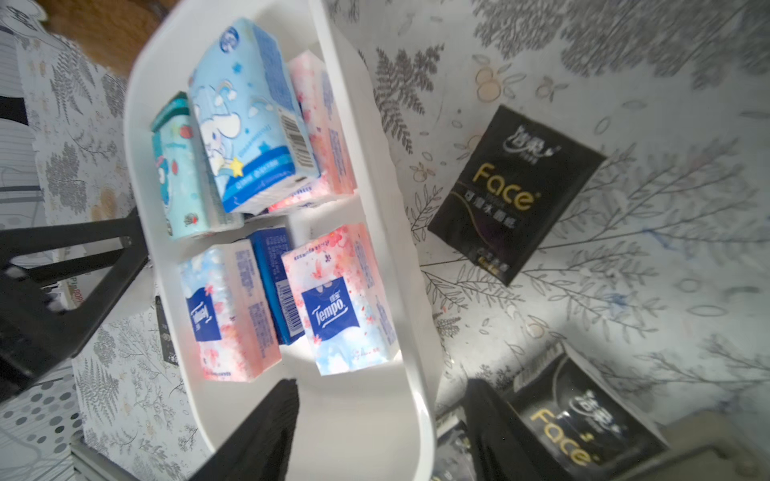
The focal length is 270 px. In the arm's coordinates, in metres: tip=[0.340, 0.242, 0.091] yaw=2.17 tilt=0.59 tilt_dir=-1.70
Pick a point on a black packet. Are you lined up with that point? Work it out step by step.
Black packet: at (527, 169)
Where the gripper would land: (438, 321)
Offset right in the picture ≈ 0.044 m
Offset up in the picture ≈ 0.078 m
Picture right, in the arm's axes = (cos(yaw), sin(yaw)) = (cos(2.17), sin(2.17)) = (-0.564, 0.826)
Picture up, in the arm's axes = (-sin(yaw), cos(yaw)) = (-0.826, -0.564)
Move = offset right × picture right + offset up × picture up = 0.044 × (-0.564, 0.826) + 0.078 × (-0.826, -0.564) = (-0.089, -0.008) m
Target = tip + move = (0.340, 0.242) + (-0.089, -0.008) = (0.251, 0.234) m
Distance to move = √((-0.089)² + (-0.008)²) = 0.089 m
Lined up (within 0.02 m)? 0.089 ≥ 0.02, so no
